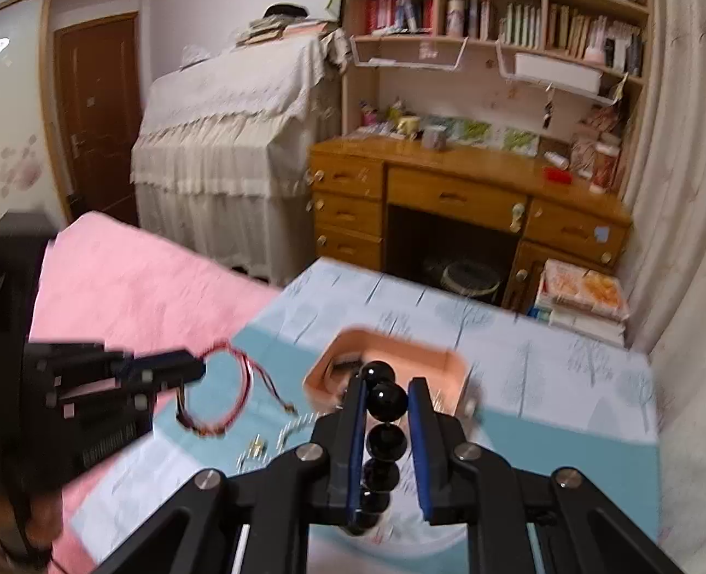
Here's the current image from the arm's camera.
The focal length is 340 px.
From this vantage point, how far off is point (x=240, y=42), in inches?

53.5in.

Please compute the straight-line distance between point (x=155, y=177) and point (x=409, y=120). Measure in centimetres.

154.6cm.

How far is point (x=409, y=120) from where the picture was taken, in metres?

1.342m.

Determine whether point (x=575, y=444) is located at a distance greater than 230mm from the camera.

Yes.

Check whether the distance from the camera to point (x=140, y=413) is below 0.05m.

No.

